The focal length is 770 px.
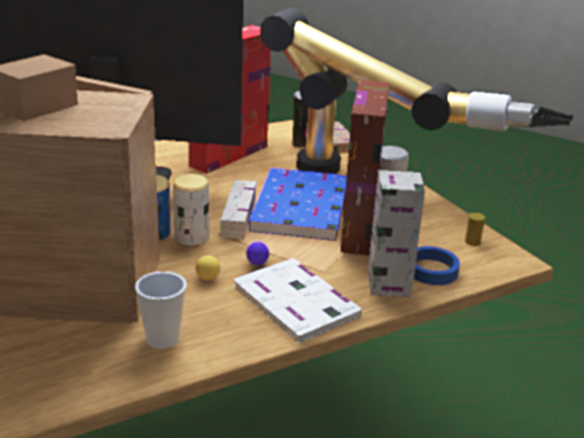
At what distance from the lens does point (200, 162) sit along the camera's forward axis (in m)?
1.722

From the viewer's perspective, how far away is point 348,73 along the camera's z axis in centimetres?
160.6

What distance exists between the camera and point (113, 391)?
1.085 metres

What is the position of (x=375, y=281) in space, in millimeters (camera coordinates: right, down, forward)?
(142, 106, 1310)

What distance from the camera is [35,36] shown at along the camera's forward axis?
1.519 meters

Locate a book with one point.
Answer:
[296, 299]

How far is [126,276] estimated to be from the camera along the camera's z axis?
1184 millimetres

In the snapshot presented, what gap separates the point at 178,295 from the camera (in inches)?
44.54

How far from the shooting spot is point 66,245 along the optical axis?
1.161 meters

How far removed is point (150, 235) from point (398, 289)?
428mm

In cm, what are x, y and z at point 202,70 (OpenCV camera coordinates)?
(-17.6, -29.5, 152.3)

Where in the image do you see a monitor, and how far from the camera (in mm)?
(121, 38), 1506 mm

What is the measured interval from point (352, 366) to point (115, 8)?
131.0 centimetres

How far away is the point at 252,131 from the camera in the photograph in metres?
1.804

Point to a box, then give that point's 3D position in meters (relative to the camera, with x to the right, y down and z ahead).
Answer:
(395, 233), at (0.170, 0.024, 1.265)

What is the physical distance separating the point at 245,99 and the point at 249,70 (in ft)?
0.222

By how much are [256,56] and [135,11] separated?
33.3cm
